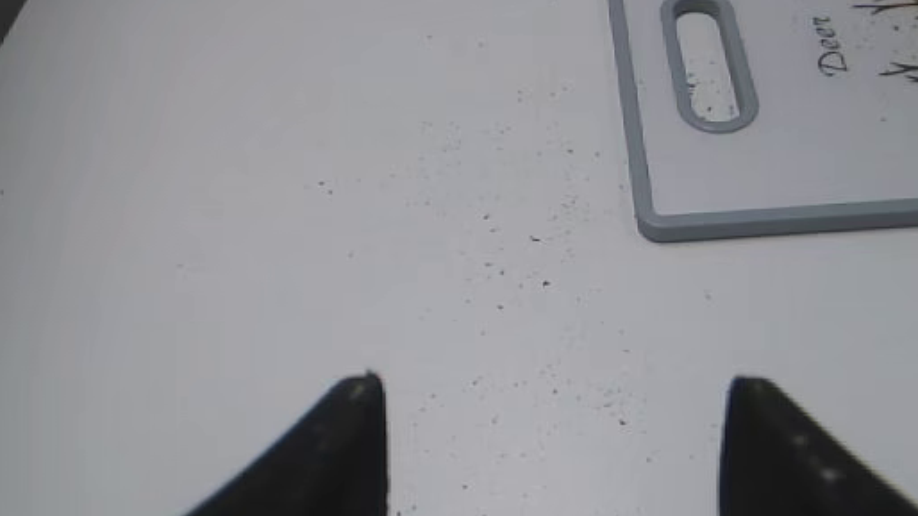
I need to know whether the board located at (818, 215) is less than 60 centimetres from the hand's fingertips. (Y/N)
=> Y
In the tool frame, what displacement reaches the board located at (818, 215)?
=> 12.2 centimetres to the right, 7.1 centimetres down, 26.1 centimetres forward
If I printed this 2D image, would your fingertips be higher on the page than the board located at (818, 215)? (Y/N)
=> N
